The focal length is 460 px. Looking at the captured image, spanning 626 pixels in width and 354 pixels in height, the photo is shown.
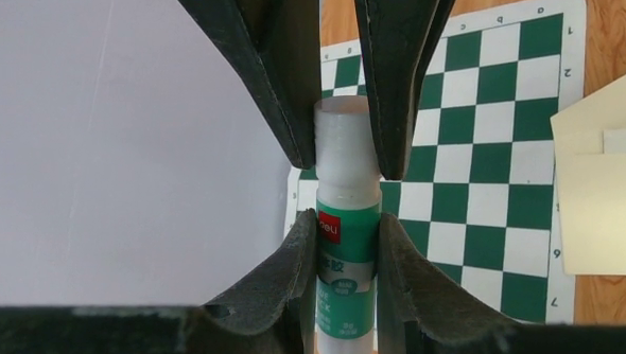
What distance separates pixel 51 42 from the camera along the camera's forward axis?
1.333 feet

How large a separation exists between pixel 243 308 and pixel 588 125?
13.91 inches

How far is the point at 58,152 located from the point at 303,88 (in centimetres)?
35.9

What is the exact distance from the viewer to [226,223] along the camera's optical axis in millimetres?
523

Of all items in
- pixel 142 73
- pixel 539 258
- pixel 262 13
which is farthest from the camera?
pixel 142 73

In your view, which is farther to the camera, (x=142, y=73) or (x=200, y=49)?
(x=200, y=49)

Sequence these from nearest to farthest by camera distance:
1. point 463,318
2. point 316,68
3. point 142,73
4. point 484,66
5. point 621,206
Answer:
point 463,318, point 316,68, point 621,206, point 484,66, point 142,73

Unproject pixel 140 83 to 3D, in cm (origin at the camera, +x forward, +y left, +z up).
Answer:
(45.8, 16.6, 9.1)

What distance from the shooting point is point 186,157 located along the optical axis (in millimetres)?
490

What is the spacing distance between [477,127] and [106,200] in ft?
1.134

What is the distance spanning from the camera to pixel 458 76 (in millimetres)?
431

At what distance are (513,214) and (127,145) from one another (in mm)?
356

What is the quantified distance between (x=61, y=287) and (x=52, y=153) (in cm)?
11.4

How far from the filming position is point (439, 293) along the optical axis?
8.3cm

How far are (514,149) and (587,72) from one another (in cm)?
8.4

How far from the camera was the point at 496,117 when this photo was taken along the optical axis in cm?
39.8

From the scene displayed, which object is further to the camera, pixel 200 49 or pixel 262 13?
pixel 200 49

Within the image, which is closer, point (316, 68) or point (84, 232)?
point (316, 68)

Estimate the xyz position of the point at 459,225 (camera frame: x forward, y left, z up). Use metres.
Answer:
(0.406, -0.133, -0.044)

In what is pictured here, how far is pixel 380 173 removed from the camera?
128 mm

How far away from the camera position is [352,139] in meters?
0.120

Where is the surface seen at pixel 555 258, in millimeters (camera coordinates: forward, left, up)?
(345, -191, -64)

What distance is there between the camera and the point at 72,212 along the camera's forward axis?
0.415 m
